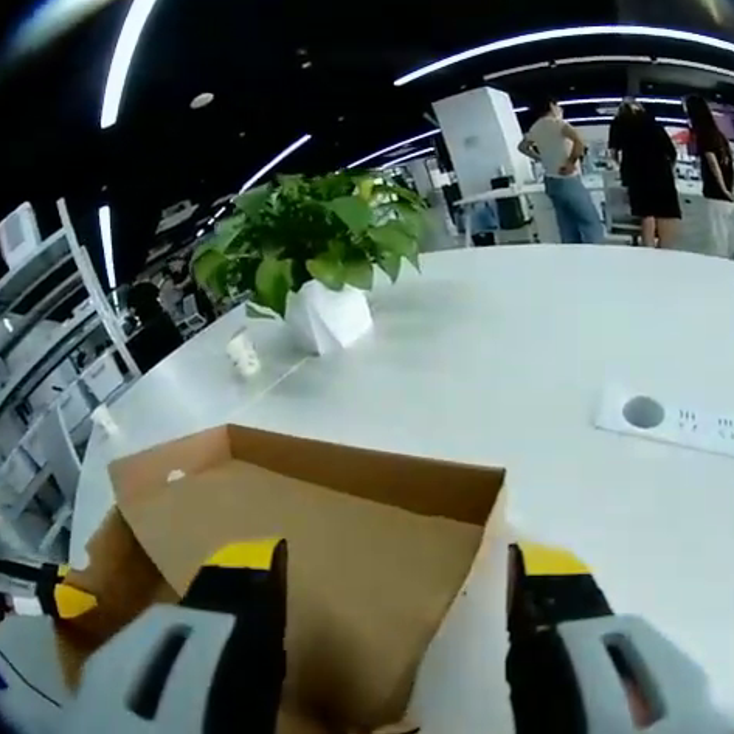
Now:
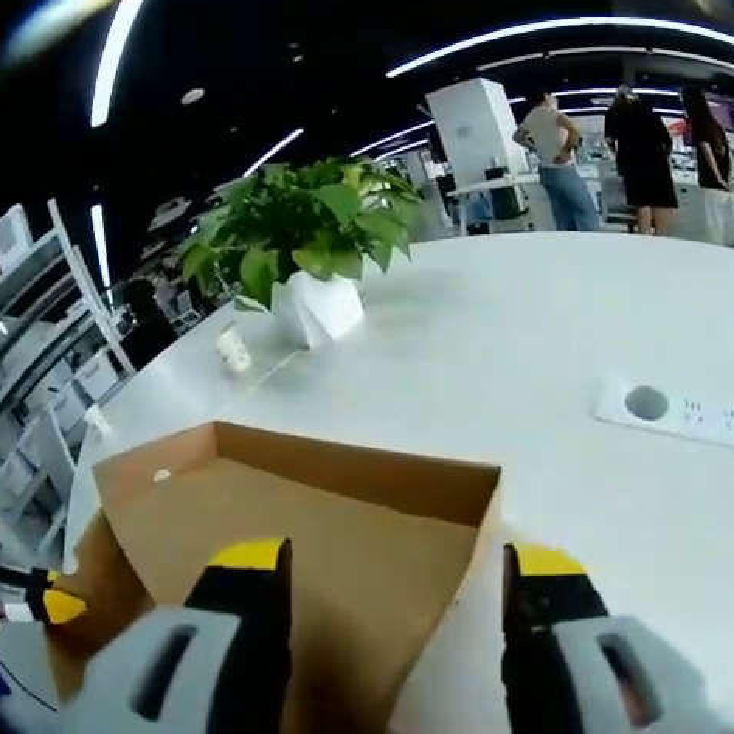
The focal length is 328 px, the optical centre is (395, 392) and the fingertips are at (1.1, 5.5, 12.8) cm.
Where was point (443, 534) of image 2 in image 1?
[452, 533]
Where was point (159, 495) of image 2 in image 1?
[173, 494]
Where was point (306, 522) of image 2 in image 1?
[317, 521]
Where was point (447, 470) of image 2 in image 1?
[453, 473]
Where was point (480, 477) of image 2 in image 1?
[484, 479]
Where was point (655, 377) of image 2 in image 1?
[654, 388]
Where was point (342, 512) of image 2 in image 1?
[353, 512]
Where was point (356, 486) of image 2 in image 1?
[368, 487]
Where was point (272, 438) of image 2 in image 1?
[284, 441]
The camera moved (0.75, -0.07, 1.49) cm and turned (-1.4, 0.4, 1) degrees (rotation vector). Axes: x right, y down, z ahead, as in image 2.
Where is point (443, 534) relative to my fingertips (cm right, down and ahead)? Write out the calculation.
In image 1: (452, 533)
Lens distortion: small
With the camera's turn undone = (452, 533) rotated by (1.4, -0.4, -1) degrees = (451, 522)
Disparity in y = 522 − 534 = -12 px
Pixels from centre = 522 − 392 = 130 px
Depth = (focal length × move down − pixels from centre × move ahead) / disparity = (328 × (-0.07) − 130 × 1.49) / (-12) = (-22.96 − 193.7) / (-12) = -216.66 / (-12) = 18.1 cm
Right of the camera ≈ 2.8 cm
Down from the camera ≈ 8.5 cm
From the fingertips = (right, down, depth) − fingertips = (2.8, 8.5, 18.1) − (1.1, 5.5, 12.8) = (1.7, 3.0, 5.3) cm
Between the fingers? no
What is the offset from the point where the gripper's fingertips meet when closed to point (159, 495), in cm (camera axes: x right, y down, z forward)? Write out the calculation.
In image 1: (173, 494)
Lens distortion: too large to triangulate
Depth by eye ≈ 22.5 cm
Right of the camera ≈ -21.1 cm
Down from the camera ≈ 9.2 cm
From the fingertips = (right, down, depth) − fingertips = (-21.1, 9.2, 22.5) − (1.1, 5.5, 12.8) = (-22.2, 3.7, 9.7) cm
Between the fingers? no
